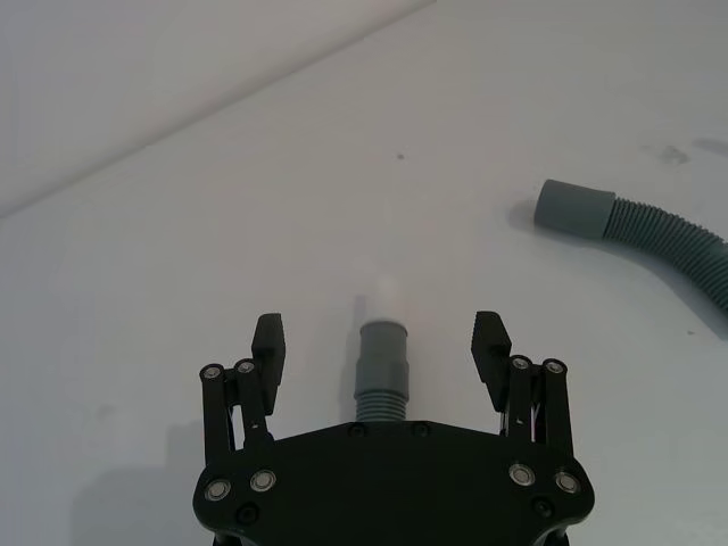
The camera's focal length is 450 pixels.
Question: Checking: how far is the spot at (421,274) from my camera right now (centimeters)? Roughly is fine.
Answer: 30 cm

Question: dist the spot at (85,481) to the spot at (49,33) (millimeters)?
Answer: 292 mm

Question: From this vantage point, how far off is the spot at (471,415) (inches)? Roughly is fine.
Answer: 9 in

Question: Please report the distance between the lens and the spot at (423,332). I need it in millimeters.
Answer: 271 mm

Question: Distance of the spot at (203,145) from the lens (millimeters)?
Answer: 400 mm

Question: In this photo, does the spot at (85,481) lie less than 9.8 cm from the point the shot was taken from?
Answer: No

